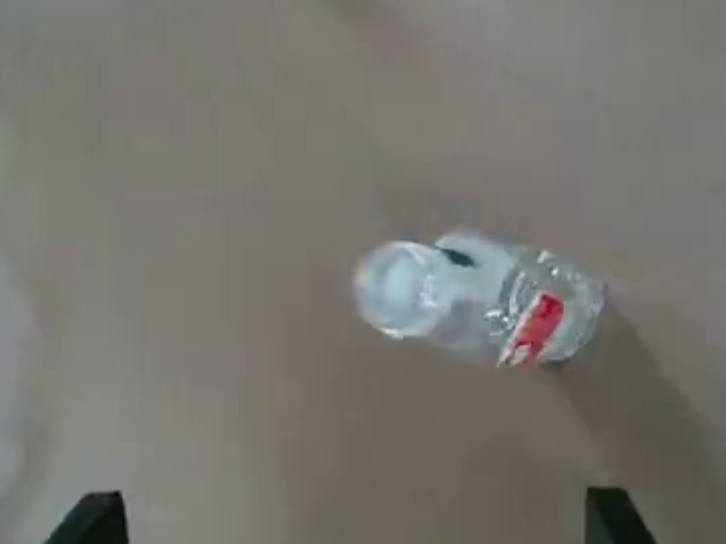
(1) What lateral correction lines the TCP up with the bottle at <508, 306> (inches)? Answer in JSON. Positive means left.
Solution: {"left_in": -2.2}
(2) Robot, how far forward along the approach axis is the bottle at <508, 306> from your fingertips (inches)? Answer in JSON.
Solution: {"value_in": 8.6}
